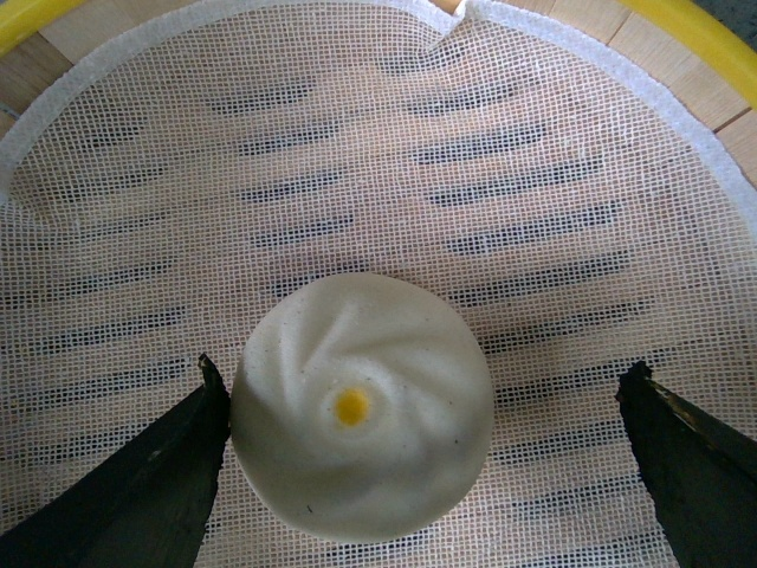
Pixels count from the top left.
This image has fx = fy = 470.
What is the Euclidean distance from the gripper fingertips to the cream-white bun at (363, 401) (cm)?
Approx. 2.1 centimeters
